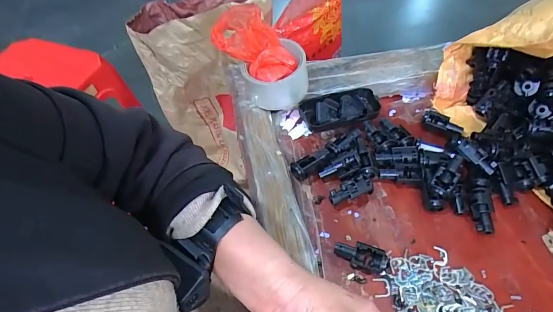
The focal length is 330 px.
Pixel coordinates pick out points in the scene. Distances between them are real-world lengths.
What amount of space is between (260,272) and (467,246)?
0.257 meters

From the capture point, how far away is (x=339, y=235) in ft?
1.227

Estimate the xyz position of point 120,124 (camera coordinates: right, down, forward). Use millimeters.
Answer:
(-126, -25, 277)

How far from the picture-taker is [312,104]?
1.546 ft

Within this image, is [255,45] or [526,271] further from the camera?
[255,45]

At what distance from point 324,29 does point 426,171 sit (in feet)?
1.670

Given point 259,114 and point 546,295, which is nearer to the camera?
point 546,295

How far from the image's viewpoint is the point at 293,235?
0.362m

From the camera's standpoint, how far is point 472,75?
48.8cm

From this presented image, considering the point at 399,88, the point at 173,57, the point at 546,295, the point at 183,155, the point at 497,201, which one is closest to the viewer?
the point at 183,155

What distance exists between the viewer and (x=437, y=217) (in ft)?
1.270

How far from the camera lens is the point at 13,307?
0.132 m

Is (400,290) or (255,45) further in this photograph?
(255,45)

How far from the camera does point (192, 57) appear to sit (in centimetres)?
80.6

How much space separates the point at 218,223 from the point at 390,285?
0.197 metres

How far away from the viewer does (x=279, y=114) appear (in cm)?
47.6

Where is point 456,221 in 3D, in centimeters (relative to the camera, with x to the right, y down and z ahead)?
(21.2, 7.7, 38.4)

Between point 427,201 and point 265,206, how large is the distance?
18.9 cm

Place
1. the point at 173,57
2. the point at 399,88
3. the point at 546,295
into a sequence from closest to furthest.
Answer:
the point at 546,295 < the point at 399,88 < the point at 173,57

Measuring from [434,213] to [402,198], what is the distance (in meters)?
0.040

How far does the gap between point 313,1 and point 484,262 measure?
0.665m

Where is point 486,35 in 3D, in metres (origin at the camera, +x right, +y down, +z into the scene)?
(0.283, -0.161, 0.447)

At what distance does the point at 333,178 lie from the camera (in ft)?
1.373
